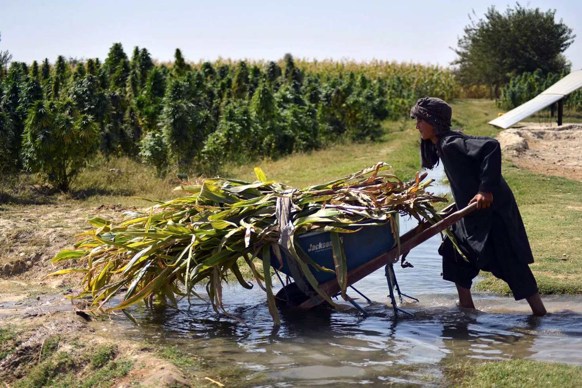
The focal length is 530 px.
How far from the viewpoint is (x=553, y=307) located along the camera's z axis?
14.2 feet

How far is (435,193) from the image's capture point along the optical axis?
10531 millimetres

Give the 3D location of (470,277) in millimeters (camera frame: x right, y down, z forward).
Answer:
(1414, 655, 4191)

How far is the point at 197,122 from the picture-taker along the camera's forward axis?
11.5 m

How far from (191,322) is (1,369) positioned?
137 centimetres

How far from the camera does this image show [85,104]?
40.0ft

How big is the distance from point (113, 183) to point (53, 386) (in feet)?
24.6

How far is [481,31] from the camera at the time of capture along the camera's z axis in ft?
122

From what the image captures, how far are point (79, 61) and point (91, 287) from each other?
24016 millimetres

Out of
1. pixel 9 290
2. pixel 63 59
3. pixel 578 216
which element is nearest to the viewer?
pixel 9 290

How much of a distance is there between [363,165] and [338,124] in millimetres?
7343

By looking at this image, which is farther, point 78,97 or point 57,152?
point 78,97

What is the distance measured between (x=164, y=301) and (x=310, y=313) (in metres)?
1.20

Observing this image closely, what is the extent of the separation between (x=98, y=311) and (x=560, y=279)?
4.01 meters

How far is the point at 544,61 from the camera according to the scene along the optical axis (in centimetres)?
3394

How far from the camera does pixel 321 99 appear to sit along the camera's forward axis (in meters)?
19.0

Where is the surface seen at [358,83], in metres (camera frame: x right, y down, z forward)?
(3.12, -5.09, 24.55)

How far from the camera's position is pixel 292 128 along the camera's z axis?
1573cm

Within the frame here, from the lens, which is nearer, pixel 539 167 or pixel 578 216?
pixel 578 216

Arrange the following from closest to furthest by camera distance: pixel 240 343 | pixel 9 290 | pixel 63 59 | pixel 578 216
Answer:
pixel 240 343, pixel 9 290, pixel 578 216, pixel 63 59

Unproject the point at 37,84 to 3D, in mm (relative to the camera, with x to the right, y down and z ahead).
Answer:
(-5282, -2277, 11094)

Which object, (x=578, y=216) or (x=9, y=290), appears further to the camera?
(x=578, y=216)

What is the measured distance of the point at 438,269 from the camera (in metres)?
5.84
